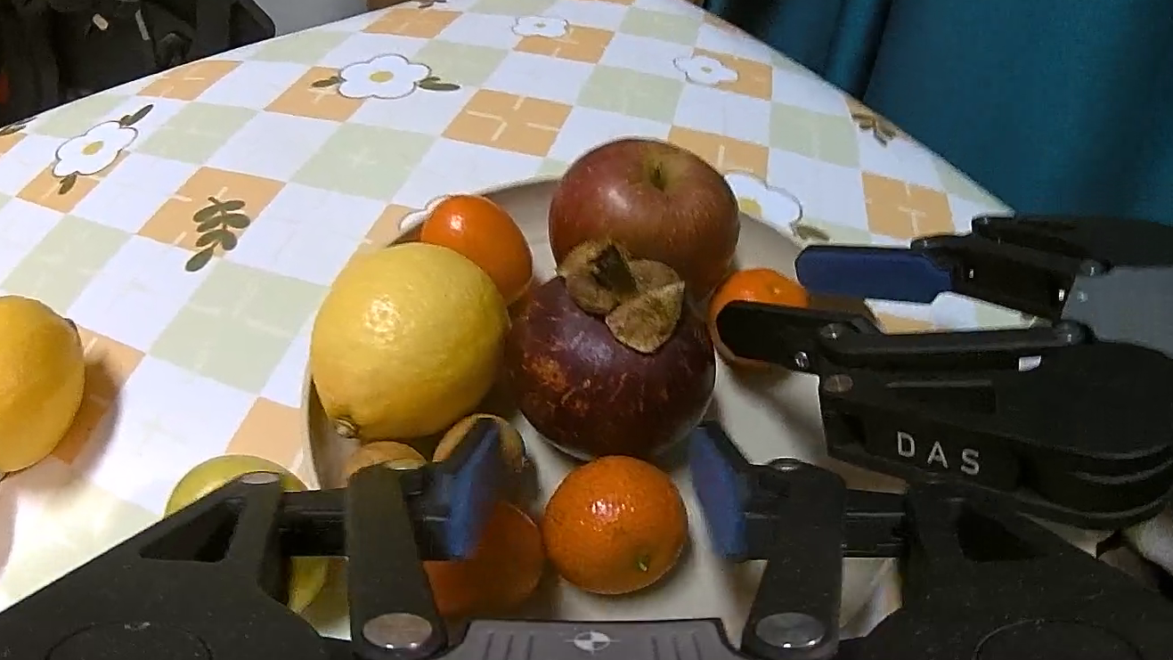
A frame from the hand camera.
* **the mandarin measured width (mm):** 37
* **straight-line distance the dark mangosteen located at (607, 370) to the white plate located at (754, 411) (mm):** 79
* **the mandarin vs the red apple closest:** mandarin
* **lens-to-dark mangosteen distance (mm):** 169
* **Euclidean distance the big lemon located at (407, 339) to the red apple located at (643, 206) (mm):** 86
